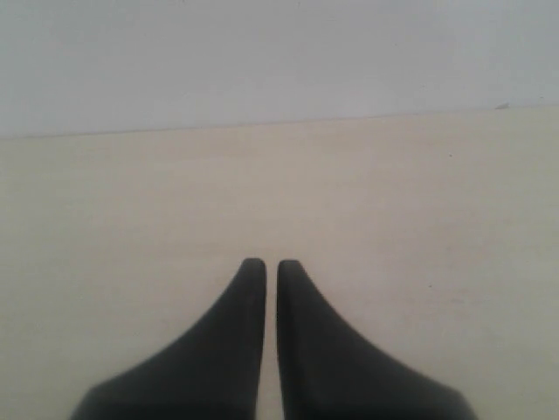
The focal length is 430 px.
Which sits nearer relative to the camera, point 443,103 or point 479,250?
point 479,250

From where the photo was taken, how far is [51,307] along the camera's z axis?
0.38 m

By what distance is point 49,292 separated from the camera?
0.39 meters

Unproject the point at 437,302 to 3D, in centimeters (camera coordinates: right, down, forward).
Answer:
(13.1, 9.2, 35.7)

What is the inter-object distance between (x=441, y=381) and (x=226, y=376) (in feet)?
0.95

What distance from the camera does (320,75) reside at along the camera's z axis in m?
0.58

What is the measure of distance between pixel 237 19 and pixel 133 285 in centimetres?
33.8

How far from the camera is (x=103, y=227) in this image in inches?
18.19

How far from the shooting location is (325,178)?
51.2 centimetres

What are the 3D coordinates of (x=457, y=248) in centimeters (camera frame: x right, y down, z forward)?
(16.9, 5.5, 40.7)

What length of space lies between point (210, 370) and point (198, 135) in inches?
22.36

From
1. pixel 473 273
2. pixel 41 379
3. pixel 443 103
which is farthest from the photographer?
pixel 443 103

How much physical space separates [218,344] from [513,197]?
0.48 metres

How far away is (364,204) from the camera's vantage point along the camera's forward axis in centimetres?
46.9

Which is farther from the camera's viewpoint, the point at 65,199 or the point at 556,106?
the point at 556,106

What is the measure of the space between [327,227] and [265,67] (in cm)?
24.7

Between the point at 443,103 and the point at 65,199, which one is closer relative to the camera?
the point at 65,199

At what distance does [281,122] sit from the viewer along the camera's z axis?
622 mm

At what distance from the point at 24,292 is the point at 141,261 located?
102 mm

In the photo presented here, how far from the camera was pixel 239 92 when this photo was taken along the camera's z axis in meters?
0.59

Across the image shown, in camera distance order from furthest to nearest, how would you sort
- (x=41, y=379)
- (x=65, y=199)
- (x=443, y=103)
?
(x=443, y=103)
(x=65, y=199)
(x=41, y=379)

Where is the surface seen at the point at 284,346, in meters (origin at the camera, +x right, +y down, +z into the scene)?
(0.001, 0.032, 0.089)

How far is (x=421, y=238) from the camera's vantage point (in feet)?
1.38
